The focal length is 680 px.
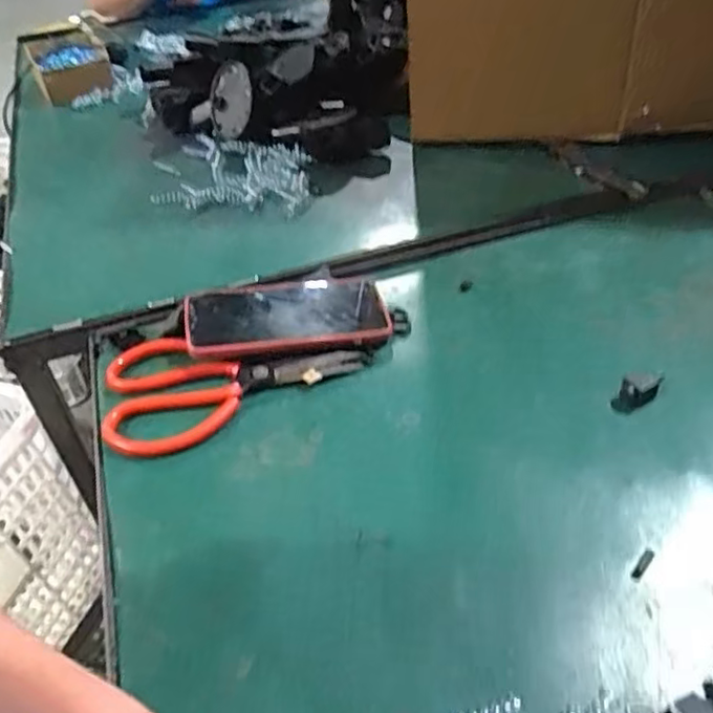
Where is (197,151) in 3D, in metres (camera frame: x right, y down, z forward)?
(-0.197, -0.254, 0.842)

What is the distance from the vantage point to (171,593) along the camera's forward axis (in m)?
0.400

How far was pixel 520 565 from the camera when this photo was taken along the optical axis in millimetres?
404

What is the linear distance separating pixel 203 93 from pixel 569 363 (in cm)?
60.9

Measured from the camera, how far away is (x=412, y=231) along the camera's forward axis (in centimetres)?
67.6

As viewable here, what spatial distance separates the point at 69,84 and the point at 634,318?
2.903ft

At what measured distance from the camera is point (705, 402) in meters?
0.488

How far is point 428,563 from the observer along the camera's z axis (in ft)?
1.345

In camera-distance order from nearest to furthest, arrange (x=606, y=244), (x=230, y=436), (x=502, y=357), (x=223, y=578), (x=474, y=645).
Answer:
(x=474, y=645) → (x=223, y=578) → (x=230, y=436) → (x=502, y=357) → (x=606, y=244)

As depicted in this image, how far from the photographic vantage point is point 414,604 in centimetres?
38.9

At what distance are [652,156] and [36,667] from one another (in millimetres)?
699

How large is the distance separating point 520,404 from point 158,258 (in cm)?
38.2

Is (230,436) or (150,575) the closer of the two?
(150,575)

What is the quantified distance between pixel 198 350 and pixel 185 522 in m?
0.137

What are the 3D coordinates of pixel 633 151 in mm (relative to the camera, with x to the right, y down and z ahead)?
(294, -217, 720)

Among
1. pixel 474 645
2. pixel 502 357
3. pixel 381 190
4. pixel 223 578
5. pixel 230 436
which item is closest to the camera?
pixel 474 645

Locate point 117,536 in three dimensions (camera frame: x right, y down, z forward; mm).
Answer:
(-150, 113, 429)

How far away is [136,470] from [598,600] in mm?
305

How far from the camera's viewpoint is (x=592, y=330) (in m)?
0.548

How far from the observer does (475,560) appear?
0.411m

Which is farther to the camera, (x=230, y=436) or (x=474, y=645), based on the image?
(x=230, y=436)

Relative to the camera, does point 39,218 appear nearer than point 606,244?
No

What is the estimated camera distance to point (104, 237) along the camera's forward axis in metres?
0.712
